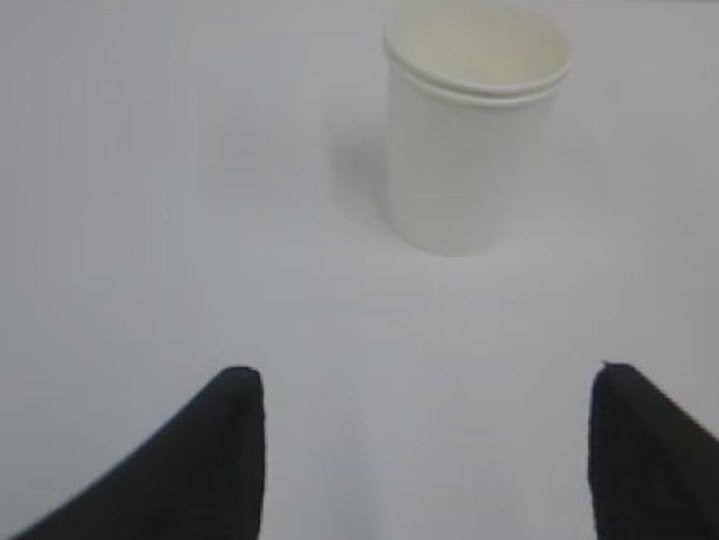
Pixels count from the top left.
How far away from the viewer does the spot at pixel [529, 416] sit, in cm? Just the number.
27.3
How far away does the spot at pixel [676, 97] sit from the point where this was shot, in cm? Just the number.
44.1
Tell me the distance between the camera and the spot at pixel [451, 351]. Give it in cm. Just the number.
29.2
